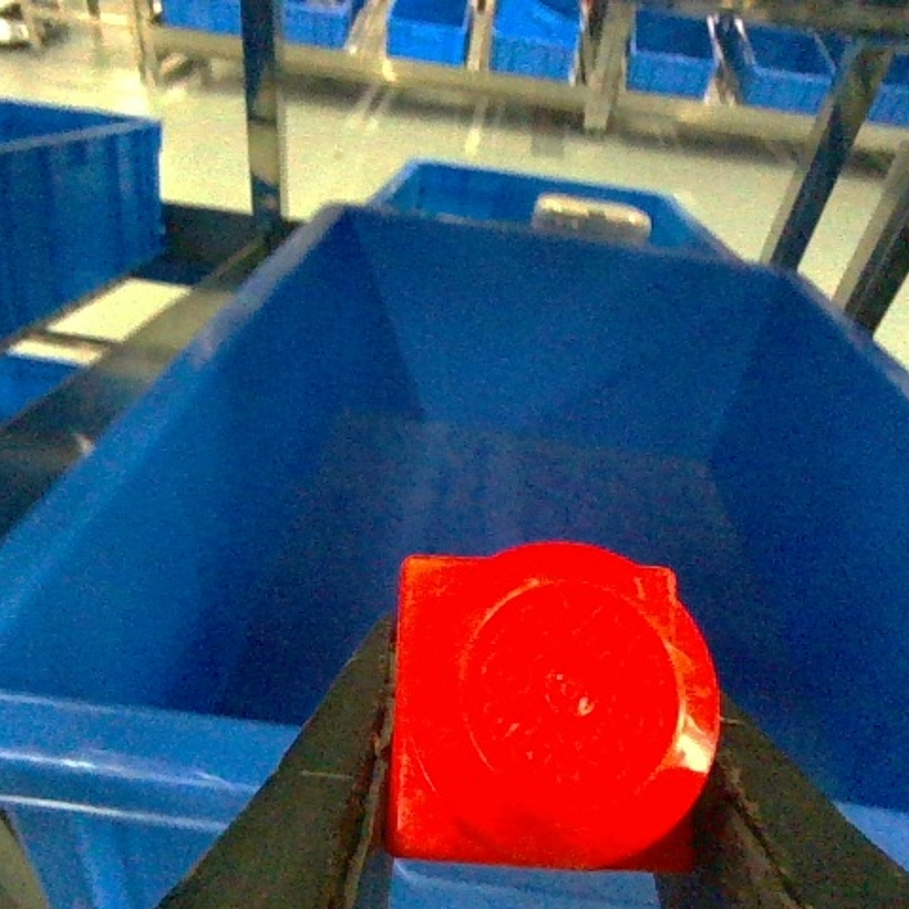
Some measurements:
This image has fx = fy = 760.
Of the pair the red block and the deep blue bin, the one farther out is the deep blue bin.
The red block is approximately 30 millimetres in width.
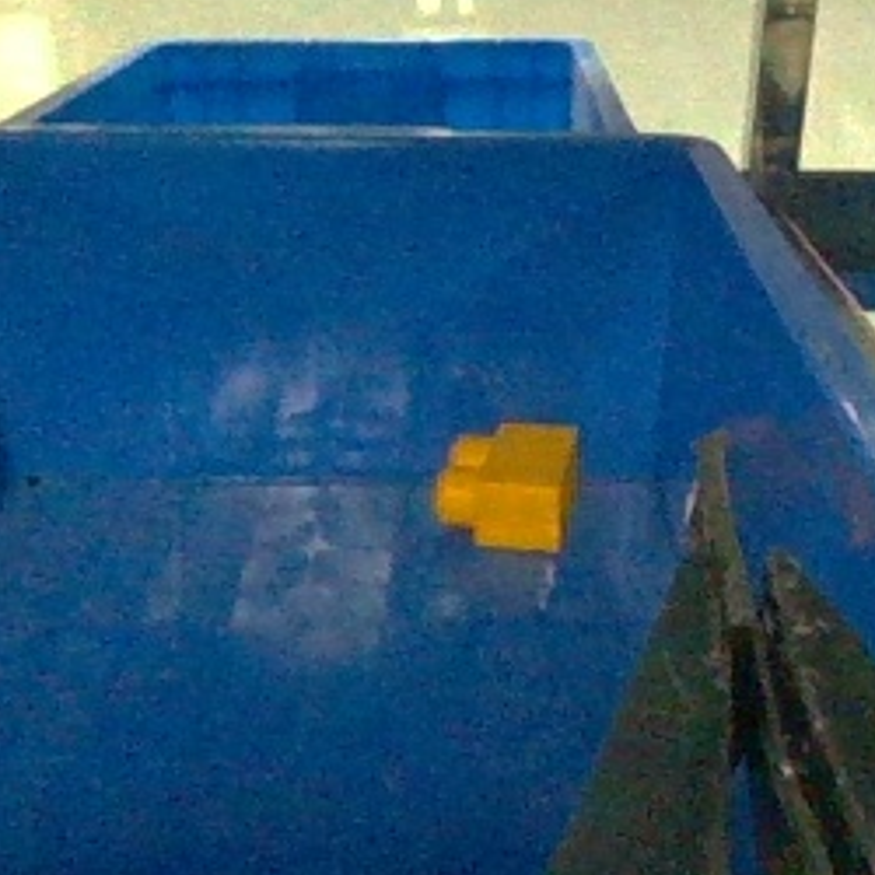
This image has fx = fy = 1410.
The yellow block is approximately 63 millimetres in width.
